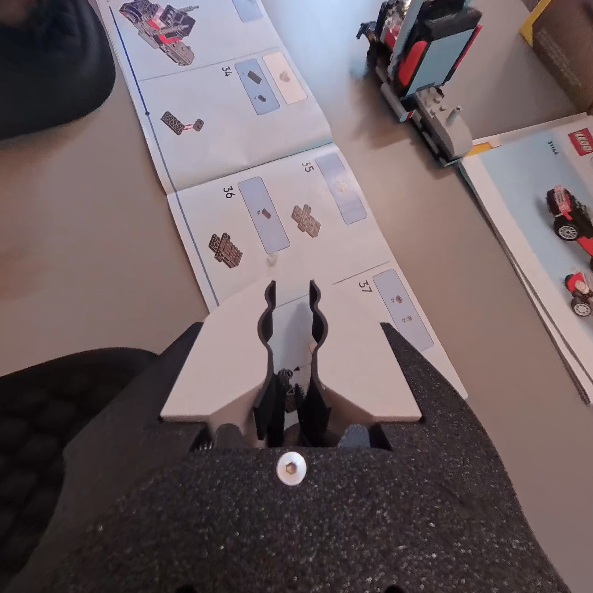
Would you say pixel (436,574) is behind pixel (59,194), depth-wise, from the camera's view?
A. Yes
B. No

B.

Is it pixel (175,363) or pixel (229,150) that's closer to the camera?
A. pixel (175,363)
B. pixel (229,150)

A.

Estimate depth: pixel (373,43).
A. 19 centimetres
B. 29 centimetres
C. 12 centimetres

A.

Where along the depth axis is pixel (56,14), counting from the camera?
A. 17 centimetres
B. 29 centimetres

A.

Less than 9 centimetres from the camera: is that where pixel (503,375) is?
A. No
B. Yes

A.

